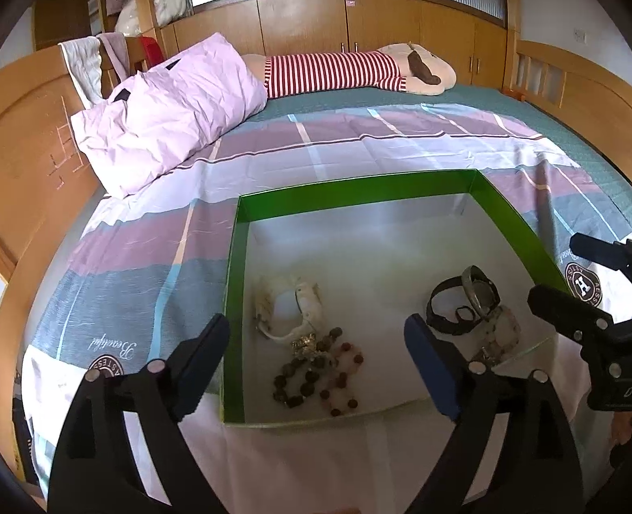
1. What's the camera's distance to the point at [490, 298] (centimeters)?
The point at [490, 298] sits about 18.9 centimeters away.
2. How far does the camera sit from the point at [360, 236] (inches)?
I'd say 11.2 inches.
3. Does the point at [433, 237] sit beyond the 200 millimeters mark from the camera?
Yes.
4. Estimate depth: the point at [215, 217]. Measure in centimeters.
Its depth is about 33.5 centimeters.
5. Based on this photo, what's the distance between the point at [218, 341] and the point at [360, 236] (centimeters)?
It's about 21.9 centimeters.
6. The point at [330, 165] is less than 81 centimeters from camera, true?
Yes.
